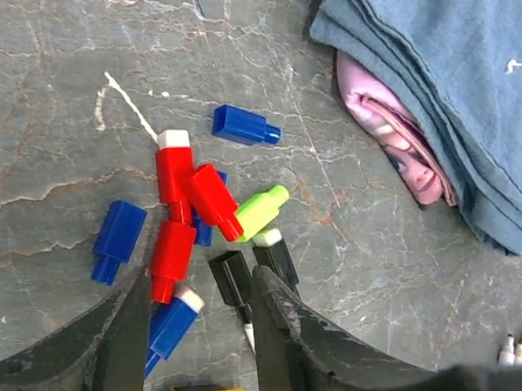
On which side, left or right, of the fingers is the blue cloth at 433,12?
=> right
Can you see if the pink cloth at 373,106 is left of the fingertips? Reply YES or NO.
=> NO
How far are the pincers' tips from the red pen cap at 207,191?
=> 1.9 inches
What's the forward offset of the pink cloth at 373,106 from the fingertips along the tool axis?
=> 5.1 inches
